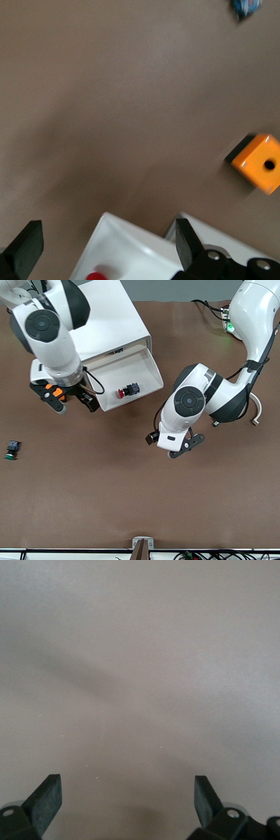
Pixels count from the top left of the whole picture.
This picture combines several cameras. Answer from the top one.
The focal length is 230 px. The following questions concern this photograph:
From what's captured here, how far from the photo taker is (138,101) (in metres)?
0.445

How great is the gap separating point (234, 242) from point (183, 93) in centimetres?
32.3

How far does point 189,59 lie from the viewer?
44.2cm

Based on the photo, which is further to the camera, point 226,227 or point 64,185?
point 226,227

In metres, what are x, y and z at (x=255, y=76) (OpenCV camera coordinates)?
(0.224, -0.123, 0.454)

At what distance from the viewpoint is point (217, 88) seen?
1.482 feet

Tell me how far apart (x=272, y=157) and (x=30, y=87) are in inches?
18.41

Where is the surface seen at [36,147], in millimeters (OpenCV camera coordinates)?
(-209, 15, 440)

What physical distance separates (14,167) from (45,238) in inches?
6.48

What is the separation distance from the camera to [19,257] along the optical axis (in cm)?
11.1

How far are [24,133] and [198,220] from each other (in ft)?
1.310

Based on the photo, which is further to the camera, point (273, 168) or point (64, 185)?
point (64, 185)

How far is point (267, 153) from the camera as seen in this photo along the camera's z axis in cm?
40.7

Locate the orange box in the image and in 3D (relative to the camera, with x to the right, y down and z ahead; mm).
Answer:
(266, 163), at (224, 41, 416)

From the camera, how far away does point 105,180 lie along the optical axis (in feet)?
1.499

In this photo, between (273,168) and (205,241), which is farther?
(205,241)

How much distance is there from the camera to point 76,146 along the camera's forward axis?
1.462ft

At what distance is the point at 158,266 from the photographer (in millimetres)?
305
